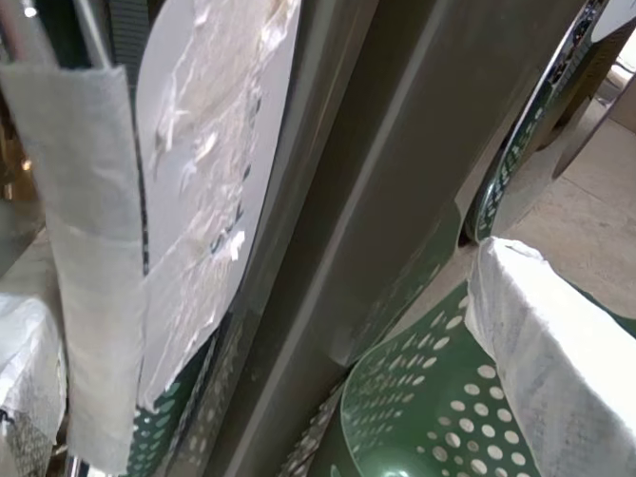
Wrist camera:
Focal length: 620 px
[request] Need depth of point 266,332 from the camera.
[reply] 31.7cm
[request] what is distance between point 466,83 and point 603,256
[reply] 100.5cm
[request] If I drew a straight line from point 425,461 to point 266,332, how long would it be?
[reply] 37.8cm
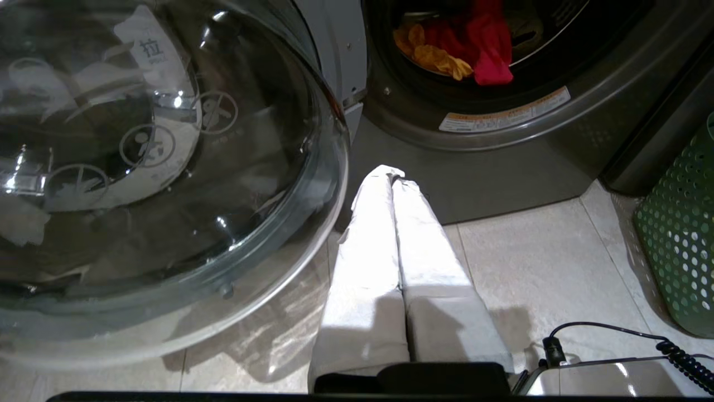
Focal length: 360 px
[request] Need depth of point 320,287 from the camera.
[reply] 84.8cm
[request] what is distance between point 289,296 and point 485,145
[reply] 53.5cm
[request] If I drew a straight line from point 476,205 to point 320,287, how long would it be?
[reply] 40.8cm
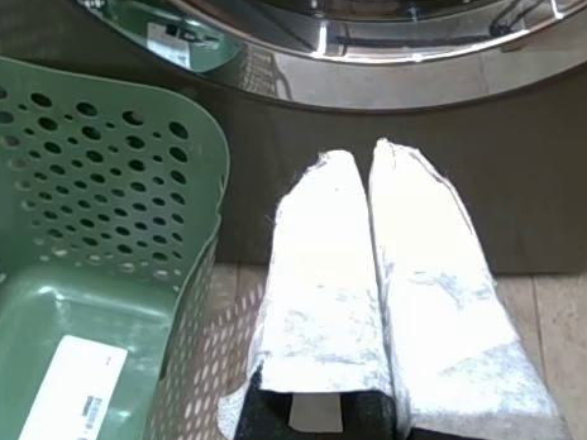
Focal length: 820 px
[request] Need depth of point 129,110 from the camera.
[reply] 64.8cm
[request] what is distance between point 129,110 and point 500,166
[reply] 32.0cm
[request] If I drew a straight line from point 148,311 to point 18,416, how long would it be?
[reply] 15.8cm
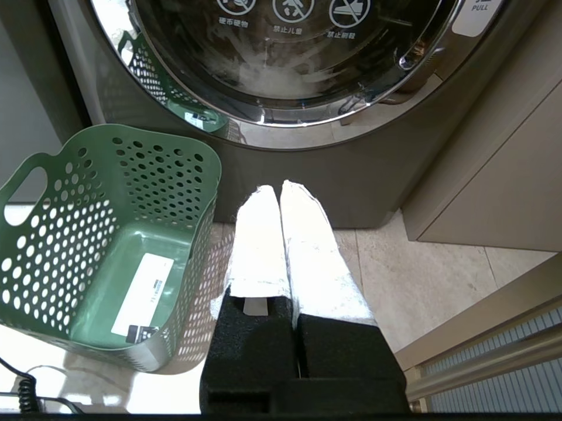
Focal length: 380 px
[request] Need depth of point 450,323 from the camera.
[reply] 58.6cm
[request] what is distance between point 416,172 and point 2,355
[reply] 87.4cm
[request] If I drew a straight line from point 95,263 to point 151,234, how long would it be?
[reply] 13.9cm
